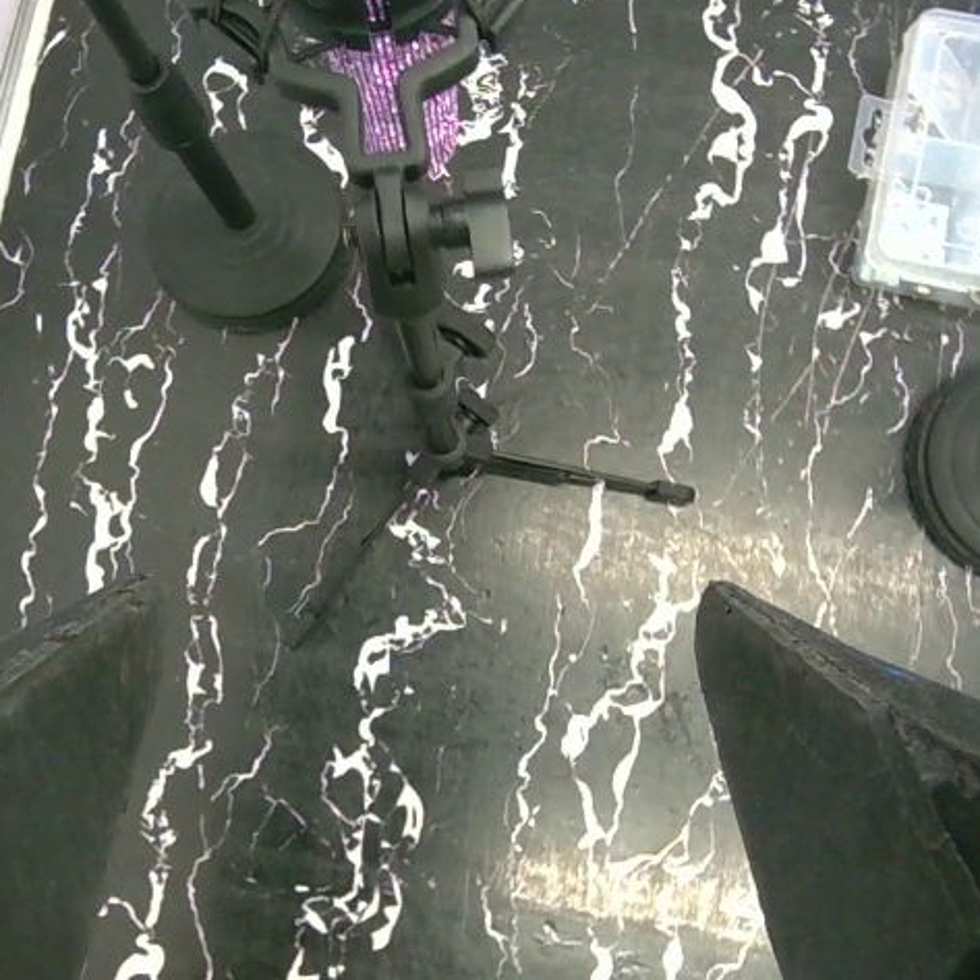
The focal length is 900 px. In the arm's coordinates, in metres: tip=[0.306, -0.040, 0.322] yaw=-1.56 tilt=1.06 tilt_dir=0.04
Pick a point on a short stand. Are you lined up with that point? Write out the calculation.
Short stand: pixel (247, 243)
Where the gripper would land if it went straight down: (467, 636)
Error right in the picture ≈ -0.114 m
Error up in the picture ≈ 0.201 m
Picture right, in the arm's axes = (cos(yaw), sin(yaw)) = (cos(-1.56), sin(-1.56)) = (0.011, -1.000)
Picture up, in the arm's axes = (-sin(yaw), cos(yaw)) = (1.000, 0.011)
Move = error right × picture right + error up × picture up = -0.114 × (0.011, -1.000) + 0.201 × (1.000, 0.011) = (0.200, 0.116) m
Goal = tip + move = (0.306, -0.040) + (0.200, 0.116) = (0.506, 0.076) m
Length of the move = √(0.200² + 0.116²) = 0.231 m
Lined up (within 0.02 m)? 0.231 ≥ 0.02, so no
